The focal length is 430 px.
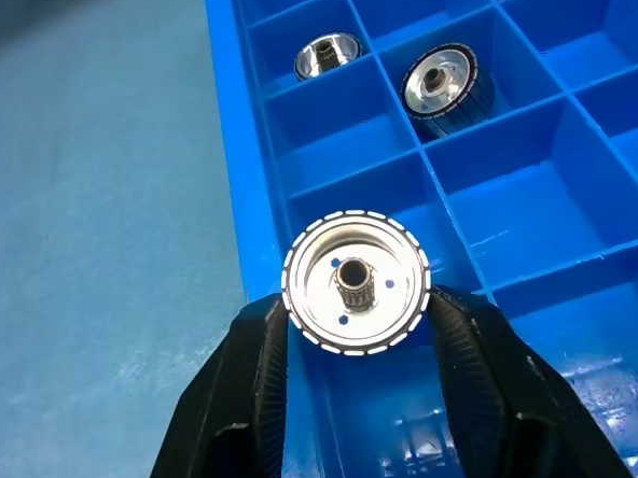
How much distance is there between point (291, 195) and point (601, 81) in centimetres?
11.3

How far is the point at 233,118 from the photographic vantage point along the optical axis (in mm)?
166

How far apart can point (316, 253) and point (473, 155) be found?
8.1cm

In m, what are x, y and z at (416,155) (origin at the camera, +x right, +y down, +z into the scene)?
(0.035, -0.030, 0.152)

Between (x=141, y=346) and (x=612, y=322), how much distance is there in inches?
7.66

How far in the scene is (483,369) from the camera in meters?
0.071

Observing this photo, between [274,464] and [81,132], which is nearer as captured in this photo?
[274,464]

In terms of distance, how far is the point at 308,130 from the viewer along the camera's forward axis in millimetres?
207

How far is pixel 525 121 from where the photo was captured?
150mm

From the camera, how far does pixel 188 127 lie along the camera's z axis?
270mm

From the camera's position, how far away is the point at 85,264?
239 mm

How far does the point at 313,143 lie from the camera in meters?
0.214

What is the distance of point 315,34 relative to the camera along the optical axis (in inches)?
8.63

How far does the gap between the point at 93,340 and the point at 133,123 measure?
0.508 feet

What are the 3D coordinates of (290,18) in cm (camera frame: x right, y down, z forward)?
(-1.4, -11.0, 21.1)

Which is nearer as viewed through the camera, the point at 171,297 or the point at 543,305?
the point at 543,305

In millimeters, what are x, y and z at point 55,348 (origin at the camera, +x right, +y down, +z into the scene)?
(-138, 57, 217)

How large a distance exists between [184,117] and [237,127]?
13.1 cm

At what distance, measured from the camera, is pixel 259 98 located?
0.185 meters

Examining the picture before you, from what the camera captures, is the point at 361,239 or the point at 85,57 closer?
the point at 361,239

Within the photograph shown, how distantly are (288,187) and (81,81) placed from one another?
0.877ft

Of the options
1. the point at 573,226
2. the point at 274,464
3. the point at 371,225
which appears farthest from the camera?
the point at 573,226

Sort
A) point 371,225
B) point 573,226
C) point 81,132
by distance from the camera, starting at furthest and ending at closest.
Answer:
point 81,132 → point 573,226 → point 371,225
